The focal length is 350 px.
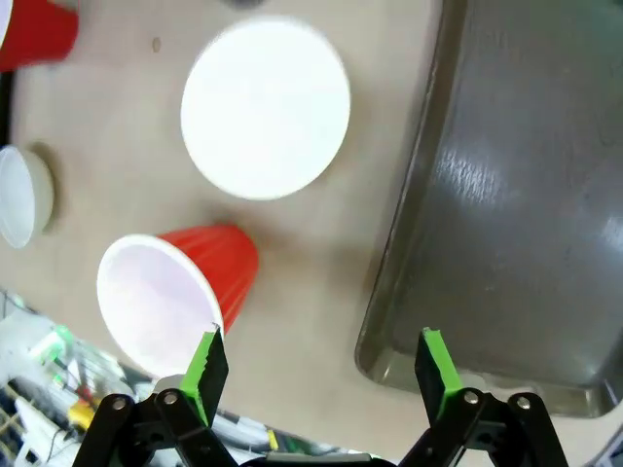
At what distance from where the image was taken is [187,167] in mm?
285

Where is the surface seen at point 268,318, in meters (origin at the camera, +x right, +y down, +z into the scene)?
(-0.040, 0.070, 0.308)

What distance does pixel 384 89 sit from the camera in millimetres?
234

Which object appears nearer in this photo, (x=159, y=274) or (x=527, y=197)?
(x=159, y=274)

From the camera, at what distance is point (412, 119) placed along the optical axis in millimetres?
236

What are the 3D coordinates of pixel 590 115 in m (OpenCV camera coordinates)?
(0.210, -0.095, 0.196)

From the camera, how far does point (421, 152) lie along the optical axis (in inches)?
8.73

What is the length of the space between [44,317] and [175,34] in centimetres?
64.5

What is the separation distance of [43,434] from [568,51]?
1.30m

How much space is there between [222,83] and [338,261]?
15.8cm

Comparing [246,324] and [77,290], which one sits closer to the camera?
[246,324]

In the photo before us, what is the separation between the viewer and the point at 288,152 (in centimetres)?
21.6

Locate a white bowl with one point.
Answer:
(266, 108)

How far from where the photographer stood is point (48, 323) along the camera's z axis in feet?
1.90

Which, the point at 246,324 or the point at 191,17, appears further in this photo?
the point at 246,324

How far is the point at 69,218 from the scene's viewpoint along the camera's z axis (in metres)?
0.34

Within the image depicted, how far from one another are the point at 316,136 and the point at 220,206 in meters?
0.12

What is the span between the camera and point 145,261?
0.20 m
